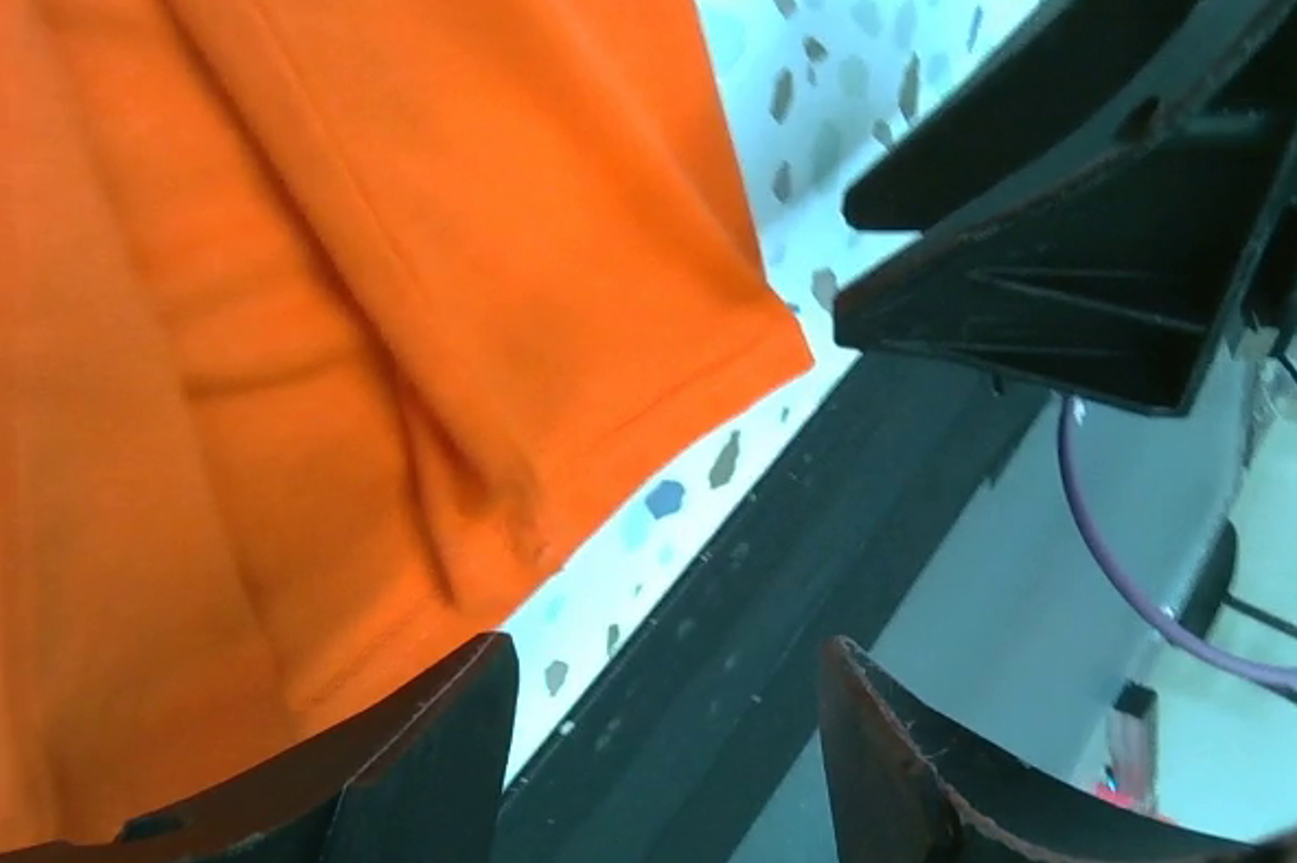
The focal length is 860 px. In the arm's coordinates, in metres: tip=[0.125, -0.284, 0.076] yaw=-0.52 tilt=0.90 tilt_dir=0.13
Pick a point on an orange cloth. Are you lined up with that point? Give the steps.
Orange cloth: pixel (377, 266)
Where the gripper would land if lowered straight down: (477, 553)
Gap right in the picture ≈ -0.016 m
Gap up in the picture ≈ 0.062 m
Picture right, in the arm's axes = (cos(yaw), sin(yaw)) = (cos(-0.52), sin(-0.52)) = (0.868, -0.497)
Picture up, in the arm's axes = (-sin(yaw), cos(yaw)) = (0.497, 0.868)
Move = gap right · picture right + gap up · picture up = -0.016 · (0.868, -0.497) + 0.062 · (0.497, 0.868) = (0.017, 0.062) m
Goal = tip + move = (0.125, -0.284) + (0.017, 0.062) = (0.142, -0.222) m
Length of the move = √(0.017² + 0.062²) = 0.064 m
Lined up (within 0.02 m)? 0.064 ≥ 0.02, so no
